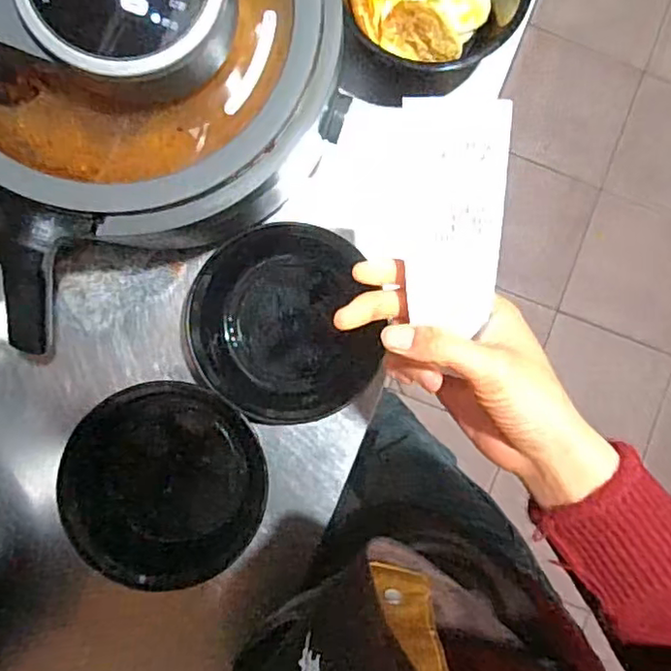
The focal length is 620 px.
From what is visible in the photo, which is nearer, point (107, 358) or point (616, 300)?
point (107, 358)

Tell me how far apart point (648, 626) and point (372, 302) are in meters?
0.23

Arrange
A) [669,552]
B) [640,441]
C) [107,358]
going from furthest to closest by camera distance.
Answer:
[640,441], [107,358], [669,552]

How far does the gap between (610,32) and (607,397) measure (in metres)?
0.87

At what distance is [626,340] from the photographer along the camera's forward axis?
1.46 metres

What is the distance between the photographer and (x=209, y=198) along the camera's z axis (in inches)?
16.67

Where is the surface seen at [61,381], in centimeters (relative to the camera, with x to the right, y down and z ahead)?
(-24.8, 3.7, 59.6)

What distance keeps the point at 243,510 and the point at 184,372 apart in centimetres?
13.8

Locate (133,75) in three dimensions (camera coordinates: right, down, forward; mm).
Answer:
(-112, -148, 344)

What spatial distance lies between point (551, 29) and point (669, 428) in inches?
39.04

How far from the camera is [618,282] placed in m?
1.44

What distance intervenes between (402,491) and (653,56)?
127.6cm

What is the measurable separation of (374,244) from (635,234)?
1088 mm

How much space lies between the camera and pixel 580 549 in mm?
349

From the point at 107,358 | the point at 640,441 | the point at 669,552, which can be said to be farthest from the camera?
the point at 640,441

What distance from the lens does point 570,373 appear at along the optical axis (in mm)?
1446

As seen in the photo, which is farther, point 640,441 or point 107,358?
point 640,441

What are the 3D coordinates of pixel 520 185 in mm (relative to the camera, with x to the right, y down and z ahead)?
(434, -355, 1384)

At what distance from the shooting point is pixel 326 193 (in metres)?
0.58

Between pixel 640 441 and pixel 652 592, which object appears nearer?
pixel 652 592

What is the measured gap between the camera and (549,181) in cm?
138.0

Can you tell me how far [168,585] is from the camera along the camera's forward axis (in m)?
0.58

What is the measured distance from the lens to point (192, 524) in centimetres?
59.0
